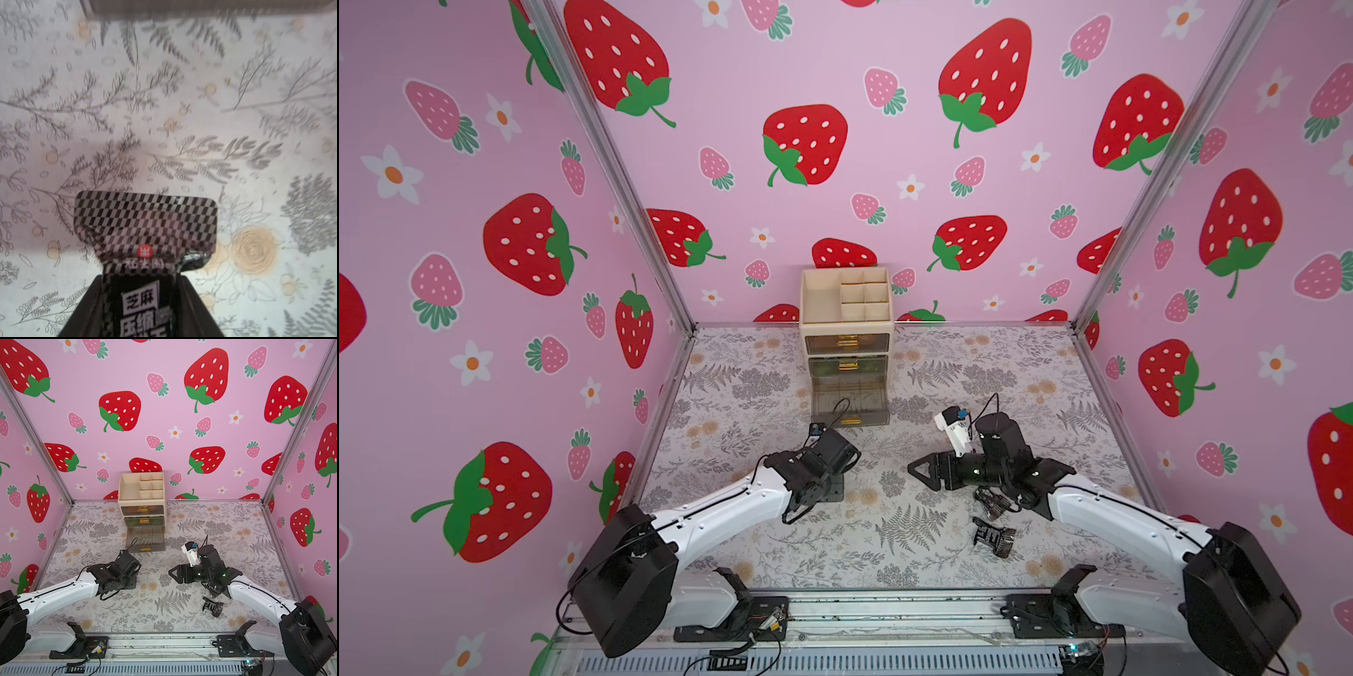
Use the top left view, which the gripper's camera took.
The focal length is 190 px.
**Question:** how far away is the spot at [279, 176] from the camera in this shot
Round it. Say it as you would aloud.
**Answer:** six inches

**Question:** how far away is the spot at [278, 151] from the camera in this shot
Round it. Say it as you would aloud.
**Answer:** six inches

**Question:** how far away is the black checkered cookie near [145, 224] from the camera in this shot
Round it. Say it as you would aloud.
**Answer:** three inches

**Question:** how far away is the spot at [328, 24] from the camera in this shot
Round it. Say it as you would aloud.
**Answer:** seven inches

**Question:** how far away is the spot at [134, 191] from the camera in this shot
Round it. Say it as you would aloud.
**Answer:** five inches

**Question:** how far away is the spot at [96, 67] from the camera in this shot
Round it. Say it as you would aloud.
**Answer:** five inches

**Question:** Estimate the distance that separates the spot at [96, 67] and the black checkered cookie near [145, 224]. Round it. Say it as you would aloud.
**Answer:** four inches

